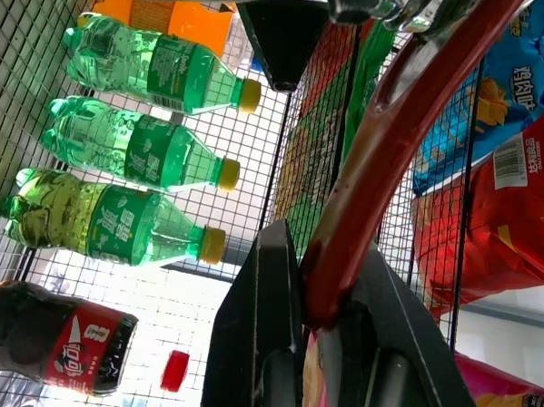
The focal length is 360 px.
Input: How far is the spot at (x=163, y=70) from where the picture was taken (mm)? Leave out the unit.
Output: 284
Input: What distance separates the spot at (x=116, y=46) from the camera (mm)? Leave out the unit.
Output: 281
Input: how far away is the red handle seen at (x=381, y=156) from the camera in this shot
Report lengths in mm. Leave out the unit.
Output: 58
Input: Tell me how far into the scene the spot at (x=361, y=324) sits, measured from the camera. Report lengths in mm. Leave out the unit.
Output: 64
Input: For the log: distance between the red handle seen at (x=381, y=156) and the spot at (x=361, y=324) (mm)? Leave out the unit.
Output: 30
